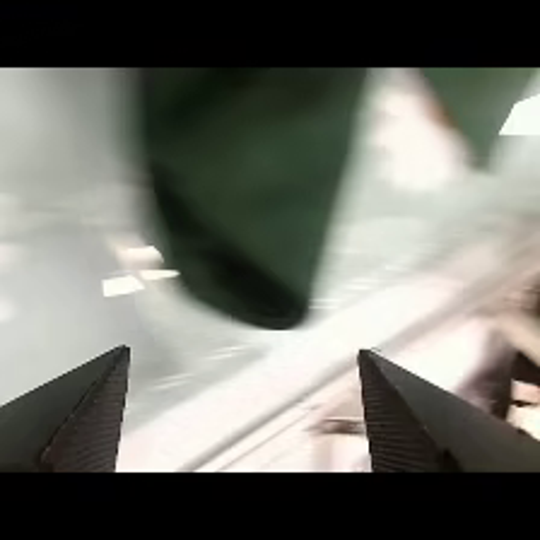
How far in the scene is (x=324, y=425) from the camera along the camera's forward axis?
1.361 ft

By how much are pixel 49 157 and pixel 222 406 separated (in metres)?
0.178

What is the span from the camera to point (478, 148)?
391 mm

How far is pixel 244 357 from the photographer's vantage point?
0.327 m

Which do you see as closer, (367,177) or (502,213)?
(367,177)

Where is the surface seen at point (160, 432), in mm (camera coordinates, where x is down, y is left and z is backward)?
(81, 48, -307)

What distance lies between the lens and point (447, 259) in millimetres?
432

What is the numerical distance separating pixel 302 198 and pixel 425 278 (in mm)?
161

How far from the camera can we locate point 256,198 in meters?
0.283

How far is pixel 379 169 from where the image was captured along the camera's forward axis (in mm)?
335

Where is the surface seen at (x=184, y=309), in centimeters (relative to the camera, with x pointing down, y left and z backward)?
(1.5, 3.3, -28.2)

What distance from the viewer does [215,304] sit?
29.5 cm

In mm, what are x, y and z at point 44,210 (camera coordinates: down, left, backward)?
(-26, 78, -218)

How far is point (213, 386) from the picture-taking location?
0.319m

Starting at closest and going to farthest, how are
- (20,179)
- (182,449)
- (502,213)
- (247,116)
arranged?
(20,179) < (247,116) < (182,449) < (502,213)

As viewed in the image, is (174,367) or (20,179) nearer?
(20,179)

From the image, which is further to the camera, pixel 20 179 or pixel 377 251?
pixel 377 251

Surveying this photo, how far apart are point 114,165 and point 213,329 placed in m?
0.107

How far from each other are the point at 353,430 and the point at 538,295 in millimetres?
228

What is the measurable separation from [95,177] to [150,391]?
11.6 cm

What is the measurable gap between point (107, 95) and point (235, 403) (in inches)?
7.56

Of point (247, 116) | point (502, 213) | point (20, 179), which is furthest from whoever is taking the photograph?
point (502, 213)

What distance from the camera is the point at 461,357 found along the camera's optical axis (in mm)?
526
